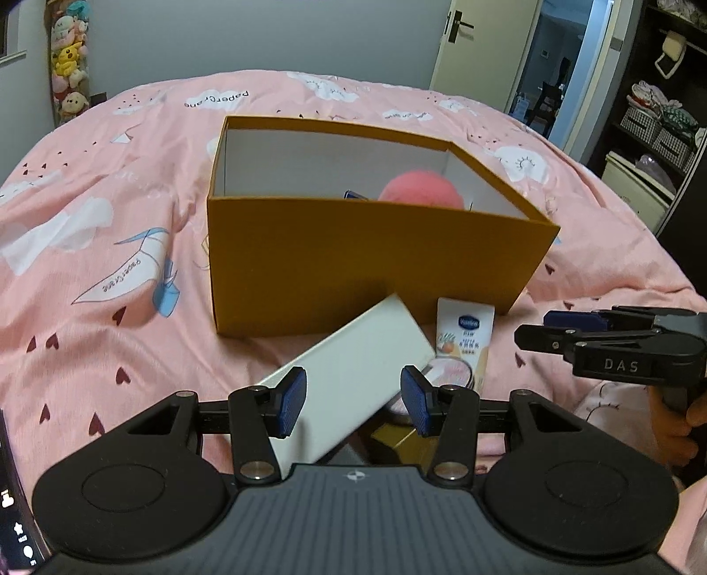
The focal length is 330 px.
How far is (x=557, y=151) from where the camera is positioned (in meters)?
0.82

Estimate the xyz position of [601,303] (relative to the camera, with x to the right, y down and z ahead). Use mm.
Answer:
(273, 9, 292)

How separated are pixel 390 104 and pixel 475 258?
0.91m

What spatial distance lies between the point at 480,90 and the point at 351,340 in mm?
2627

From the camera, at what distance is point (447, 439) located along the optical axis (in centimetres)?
7.2

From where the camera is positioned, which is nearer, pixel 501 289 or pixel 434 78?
pixel 501 289

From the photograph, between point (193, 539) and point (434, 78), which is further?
point (434, 78)

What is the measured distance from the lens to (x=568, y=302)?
319 mm

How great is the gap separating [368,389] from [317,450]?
51mm

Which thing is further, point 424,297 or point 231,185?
point 231,185

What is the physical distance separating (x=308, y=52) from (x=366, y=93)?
110.0 cm

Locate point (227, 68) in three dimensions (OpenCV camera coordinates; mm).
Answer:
(-789, -1398, 1570)

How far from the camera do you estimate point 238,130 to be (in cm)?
31.7

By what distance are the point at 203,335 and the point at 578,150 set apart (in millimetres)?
2416

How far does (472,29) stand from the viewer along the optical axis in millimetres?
1646

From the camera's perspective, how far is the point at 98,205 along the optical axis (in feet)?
0.80

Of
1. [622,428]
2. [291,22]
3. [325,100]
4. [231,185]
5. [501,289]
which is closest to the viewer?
[622,428]

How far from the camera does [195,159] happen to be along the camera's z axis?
16.17 inches

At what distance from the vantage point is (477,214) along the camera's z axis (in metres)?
0.22

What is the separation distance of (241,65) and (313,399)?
2.15 metres

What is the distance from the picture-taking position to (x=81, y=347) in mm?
147

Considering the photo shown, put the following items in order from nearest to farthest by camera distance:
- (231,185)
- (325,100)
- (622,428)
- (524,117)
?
(622,428), (231,185), (325,100), (524,117)

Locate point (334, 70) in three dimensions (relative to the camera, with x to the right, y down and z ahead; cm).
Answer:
(-13.3, -146.0, 178.7)
